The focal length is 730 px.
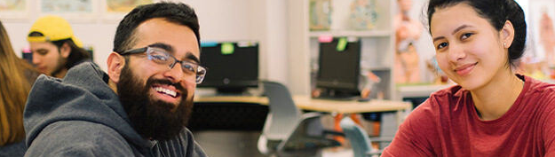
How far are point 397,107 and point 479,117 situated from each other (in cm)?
353

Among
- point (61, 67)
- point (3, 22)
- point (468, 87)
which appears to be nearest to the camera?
point (468, 87)

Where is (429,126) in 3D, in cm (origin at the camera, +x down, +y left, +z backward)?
(11, -35, -169)

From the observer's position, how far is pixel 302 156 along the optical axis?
4891mm

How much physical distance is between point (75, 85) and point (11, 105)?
5.12 feet

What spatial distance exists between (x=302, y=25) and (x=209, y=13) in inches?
35.7

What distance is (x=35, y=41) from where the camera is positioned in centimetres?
371

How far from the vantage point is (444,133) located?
168 cm

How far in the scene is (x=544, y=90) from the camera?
156cm

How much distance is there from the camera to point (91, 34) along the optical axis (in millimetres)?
6214

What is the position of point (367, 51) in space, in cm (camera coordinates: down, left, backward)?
(-25, -83, -682)

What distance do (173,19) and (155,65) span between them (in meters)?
0.10

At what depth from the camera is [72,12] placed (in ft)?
20.2

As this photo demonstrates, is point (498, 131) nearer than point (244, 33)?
Yes

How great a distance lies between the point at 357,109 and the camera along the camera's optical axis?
4935mm

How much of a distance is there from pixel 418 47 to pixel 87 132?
6199 millimetres

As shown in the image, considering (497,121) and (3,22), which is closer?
(497,121)

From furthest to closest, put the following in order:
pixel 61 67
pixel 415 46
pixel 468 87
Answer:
1. pixel 415 46
2. pixel 61 67
3. pixel 468 87

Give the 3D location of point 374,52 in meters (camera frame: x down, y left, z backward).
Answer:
(-0.24, -0.90, -6.84)

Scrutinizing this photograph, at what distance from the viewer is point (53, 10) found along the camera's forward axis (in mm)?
6096

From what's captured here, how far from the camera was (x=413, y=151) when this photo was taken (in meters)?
1.69

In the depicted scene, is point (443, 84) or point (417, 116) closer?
point (417, 116)

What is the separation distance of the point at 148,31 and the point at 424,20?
73 cm
